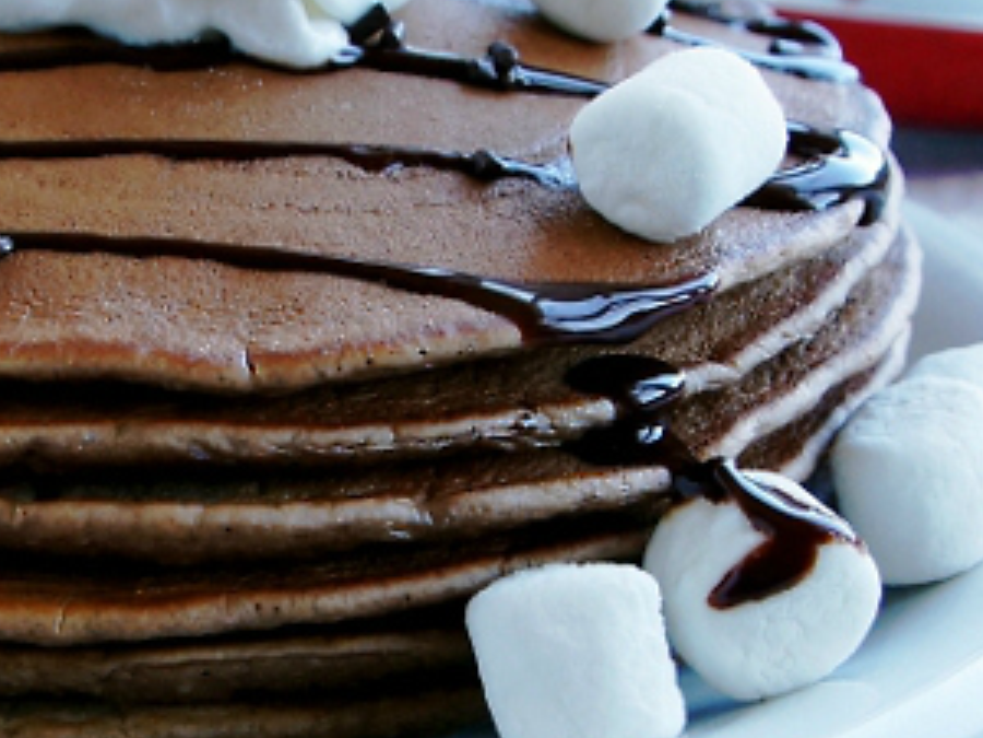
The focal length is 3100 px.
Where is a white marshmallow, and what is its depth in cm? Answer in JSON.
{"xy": [761, 621], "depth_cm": 21.4}
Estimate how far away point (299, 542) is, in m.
0.21
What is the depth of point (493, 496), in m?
0.21
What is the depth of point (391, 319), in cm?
21.5
